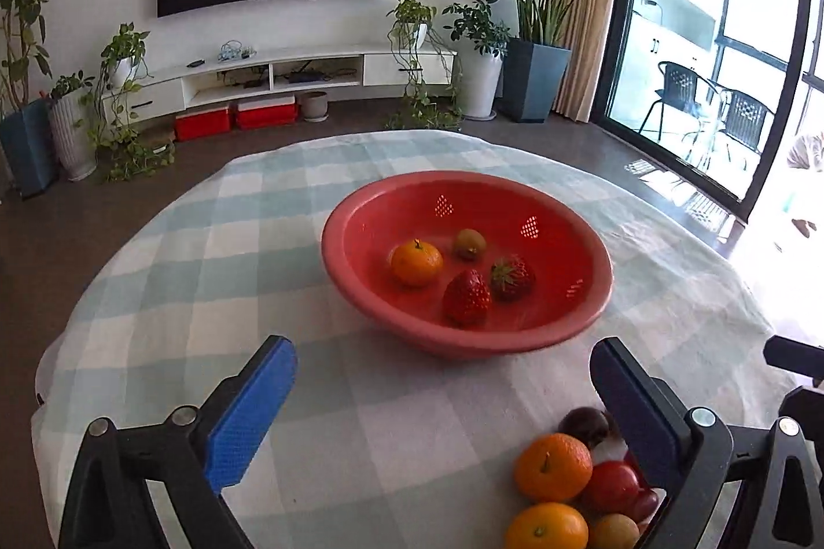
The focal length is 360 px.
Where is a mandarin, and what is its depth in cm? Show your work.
Location: (416, 262)
Edge pixels: (393, 275), (440, 253)
Size in the image = sqrt((440 - 393)^2 + (275 - 253)^2) = 52 px
Actual size ≈ 3.9 cm
Distance = focal length * actual size / size in the image = 360 * 3.9 / 52 = 27.0 cm
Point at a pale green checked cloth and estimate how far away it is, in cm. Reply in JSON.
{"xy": [165, 273], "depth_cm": 24.0}
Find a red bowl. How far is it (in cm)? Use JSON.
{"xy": [338, 238], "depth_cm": 22.4}
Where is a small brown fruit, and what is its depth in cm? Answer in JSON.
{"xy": [470, 244], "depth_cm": 29.6}
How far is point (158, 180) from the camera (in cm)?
124.3
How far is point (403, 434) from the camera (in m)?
0.178
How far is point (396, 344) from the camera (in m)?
0.229
